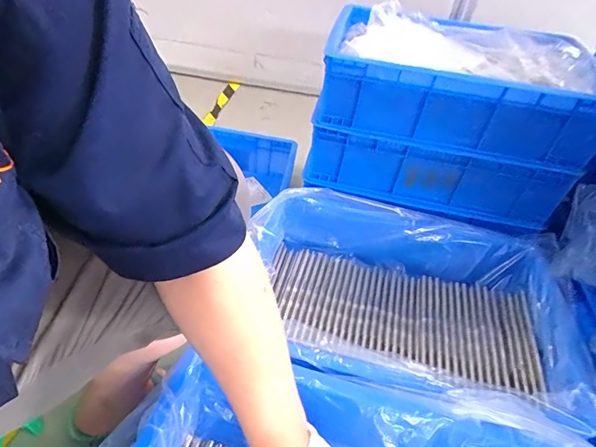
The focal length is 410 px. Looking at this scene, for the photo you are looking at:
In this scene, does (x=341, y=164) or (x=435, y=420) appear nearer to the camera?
(x=435, y=420)

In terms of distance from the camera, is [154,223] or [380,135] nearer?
[154,223]

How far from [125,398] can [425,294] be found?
449mm

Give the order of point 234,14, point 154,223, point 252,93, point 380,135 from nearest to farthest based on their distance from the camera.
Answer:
point 154,223, point 380,135, point 234,14, point 252,93

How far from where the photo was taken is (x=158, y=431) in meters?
0.36

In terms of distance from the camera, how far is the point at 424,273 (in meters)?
0.69

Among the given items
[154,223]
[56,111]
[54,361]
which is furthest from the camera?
[54,361]

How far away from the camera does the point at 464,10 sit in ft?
4.24

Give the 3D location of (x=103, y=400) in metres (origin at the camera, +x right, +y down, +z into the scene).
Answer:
(-0.253, 0.231, 0.502)

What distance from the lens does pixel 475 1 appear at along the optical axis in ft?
3.91

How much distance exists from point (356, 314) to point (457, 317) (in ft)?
0.47

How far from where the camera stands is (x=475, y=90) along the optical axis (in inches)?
23.91

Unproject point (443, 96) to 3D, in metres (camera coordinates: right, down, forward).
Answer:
(0.200, -0.175, 0.614)

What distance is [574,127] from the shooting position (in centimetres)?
62.7

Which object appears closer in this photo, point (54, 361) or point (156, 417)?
point (54, 361)

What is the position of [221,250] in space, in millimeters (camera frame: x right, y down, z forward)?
(-51, 18, 270)

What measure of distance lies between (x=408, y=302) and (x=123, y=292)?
425 millimetres

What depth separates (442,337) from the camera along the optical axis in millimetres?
572

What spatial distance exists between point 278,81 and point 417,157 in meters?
1.08

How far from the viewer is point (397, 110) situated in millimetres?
634

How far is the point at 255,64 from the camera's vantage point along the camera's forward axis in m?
1.57

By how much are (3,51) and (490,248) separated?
25.94 inches

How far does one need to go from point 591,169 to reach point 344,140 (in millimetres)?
344
